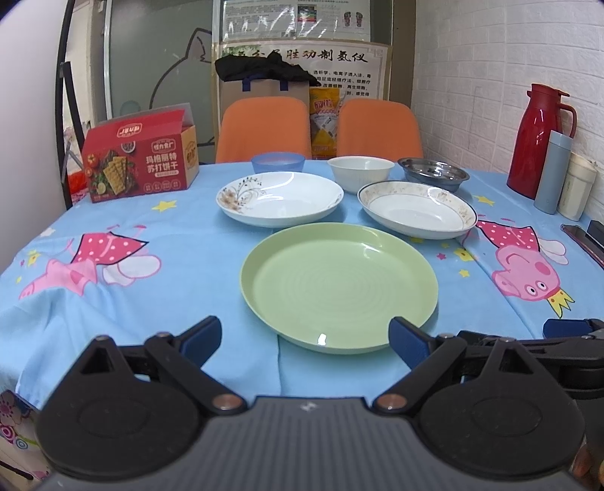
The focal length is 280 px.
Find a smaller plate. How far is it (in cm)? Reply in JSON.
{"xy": [412, 208], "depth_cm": 41.6}
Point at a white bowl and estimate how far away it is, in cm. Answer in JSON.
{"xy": [353, 173], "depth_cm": 42.4}
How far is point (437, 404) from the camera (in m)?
0.054
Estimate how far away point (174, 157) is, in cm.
44.9
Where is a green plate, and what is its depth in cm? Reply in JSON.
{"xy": [330, 287], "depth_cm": 26.2}
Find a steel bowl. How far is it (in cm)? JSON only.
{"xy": [433, 178], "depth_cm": 44.3}
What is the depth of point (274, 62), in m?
1.140
